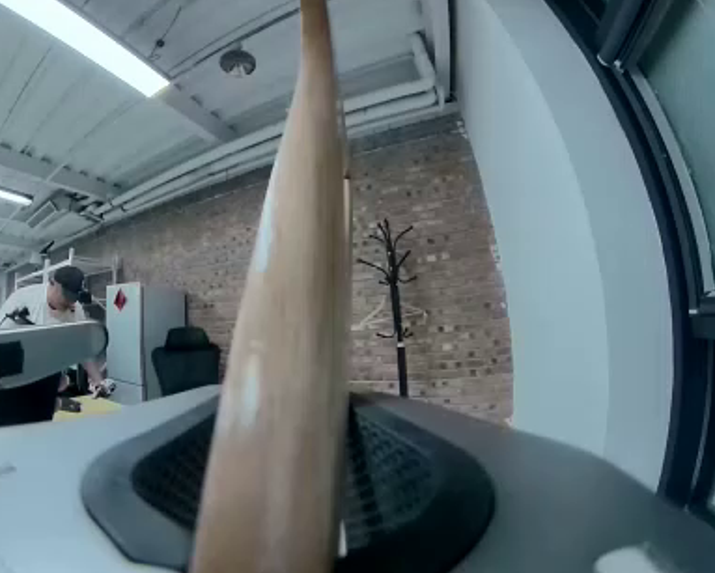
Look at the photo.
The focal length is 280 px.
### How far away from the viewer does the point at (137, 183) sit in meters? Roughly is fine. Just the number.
2.5

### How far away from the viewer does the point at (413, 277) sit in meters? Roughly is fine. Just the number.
1.9

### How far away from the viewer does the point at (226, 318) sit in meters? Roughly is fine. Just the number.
2.2

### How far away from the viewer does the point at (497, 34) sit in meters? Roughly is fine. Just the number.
0.8

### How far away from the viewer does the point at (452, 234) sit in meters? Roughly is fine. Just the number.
1.8

